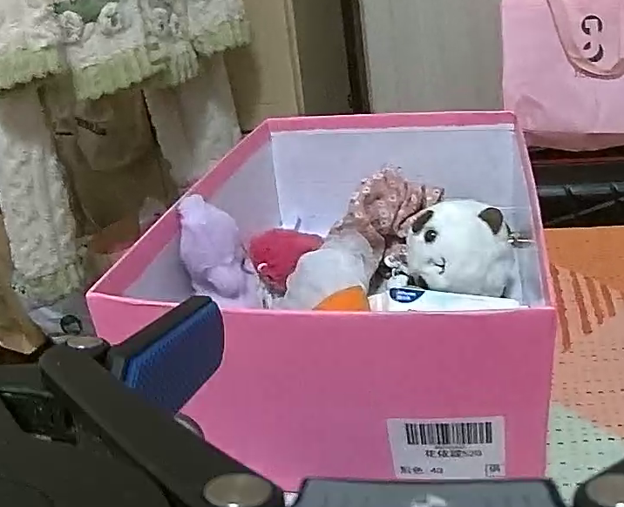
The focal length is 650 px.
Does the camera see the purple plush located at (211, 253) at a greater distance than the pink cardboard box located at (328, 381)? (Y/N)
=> Y
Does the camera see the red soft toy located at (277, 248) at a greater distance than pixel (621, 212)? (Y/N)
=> N
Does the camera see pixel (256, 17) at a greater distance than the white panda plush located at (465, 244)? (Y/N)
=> Y
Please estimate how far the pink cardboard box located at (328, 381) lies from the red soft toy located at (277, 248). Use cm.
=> 22.0 centimetres
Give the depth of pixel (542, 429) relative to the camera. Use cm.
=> 26.0 centimetres
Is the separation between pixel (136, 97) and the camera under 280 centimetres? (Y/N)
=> Y
